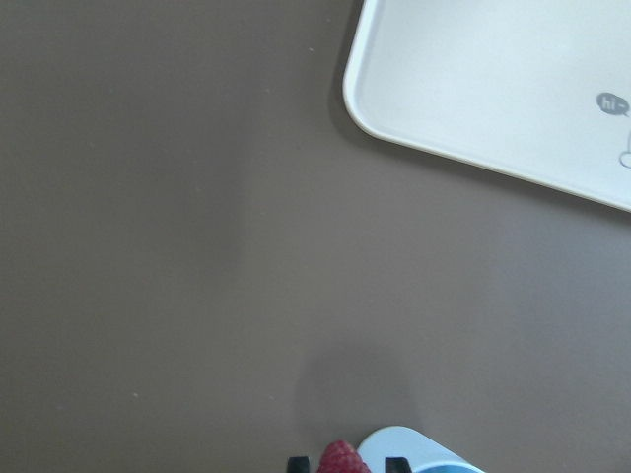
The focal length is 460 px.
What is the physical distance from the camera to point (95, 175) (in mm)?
288

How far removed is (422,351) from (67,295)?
232mm

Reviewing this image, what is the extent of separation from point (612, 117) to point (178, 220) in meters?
0.324

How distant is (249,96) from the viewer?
0.305 m

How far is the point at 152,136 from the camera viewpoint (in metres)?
0.295

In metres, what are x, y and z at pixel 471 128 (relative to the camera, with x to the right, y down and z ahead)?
(0.111, -0.079, 0.326)

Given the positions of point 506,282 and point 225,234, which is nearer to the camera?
point 225,234

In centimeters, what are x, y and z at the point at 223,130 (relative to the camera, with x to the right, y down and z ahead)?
(-6.1, -7.1, 30.2)

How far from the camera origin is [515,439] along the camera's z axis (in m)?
0.320

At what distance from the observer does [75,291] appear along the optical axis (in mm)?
283

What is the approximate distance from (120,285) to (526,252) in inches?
10.91

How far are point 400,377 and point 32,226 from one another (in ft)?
0.836

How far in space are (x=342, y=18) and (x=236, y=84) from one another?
3.47 inches

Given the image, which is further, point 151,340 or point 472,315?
point 472,315

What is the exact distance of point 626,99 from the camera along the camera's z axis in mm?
346

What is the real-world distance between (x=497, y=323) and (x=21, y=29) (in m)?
0.369

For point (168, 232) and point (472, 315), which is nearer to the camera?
point (168, 232)

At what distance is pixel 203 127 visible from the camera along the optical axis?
0.300 metres

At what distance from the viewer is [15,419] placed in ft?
0.899

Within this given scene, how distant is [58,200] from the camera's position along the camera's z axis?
0.284m

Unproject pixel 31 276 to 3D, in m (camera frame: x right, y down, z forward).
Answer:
(-0.174, 0.023, 0.280)
